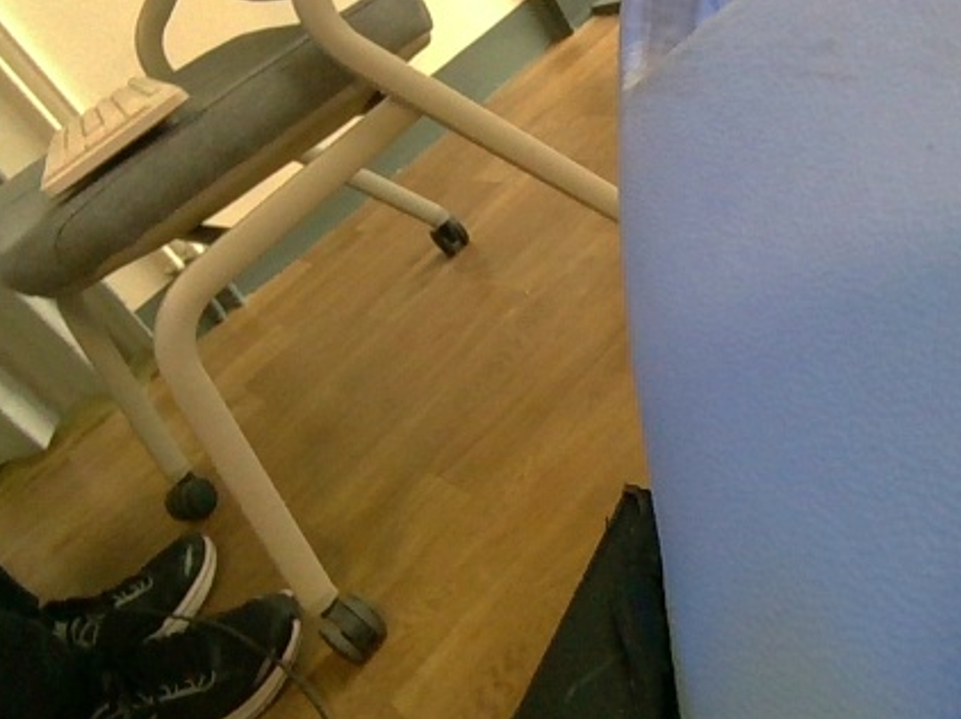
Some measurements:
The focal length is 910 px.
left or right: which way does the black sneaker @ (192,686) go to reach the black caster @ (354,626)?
right

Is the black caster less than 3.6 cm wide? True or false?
false

